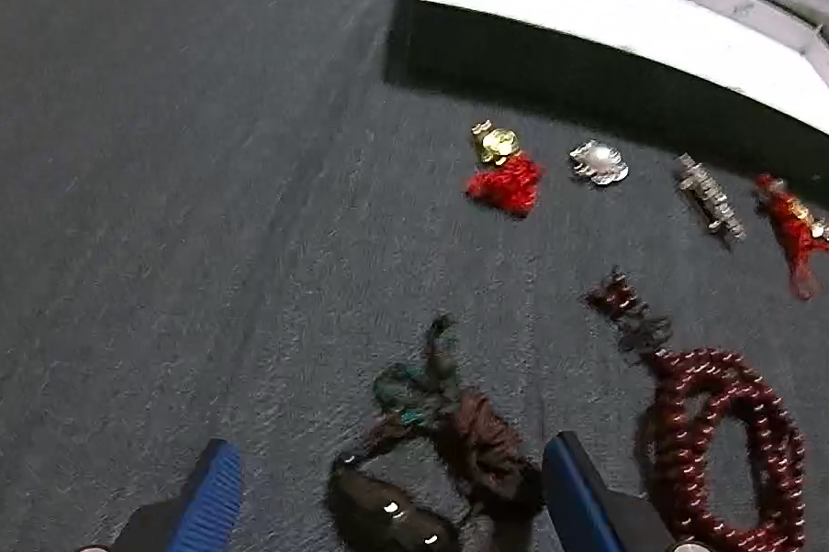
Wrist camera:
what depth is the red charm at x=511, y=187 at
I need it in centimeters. Approx. 17.5 centimeters.
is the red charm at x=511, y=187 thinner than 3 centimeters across Yes.
